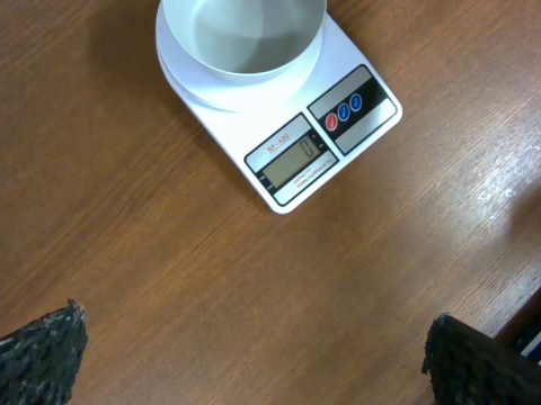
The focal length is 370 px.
Do you know how far the fingertips are from the display? Give it in millimetres.
=> It's 244 mm.
In the wrist cam view, is the blue TARE button near column 355, row 101 up or down from where the gripper points, and by how much? Give it in millimetres.
=> About 9 mm up.
Along the approach axis only, how far from the fingertips to the blue TARE button near column 355, row 101? Give it in millimetres.
=> The blue TARE button near column 355, row 101: 266 mm.
Give the straight-line distance between the scale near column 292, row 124 and the tool tip. Give it in millimetres.
=> I estimate 250 mm.
The blue TARE button near column 355, row 101 right of the gripper? (yes/no)
=> Yes.
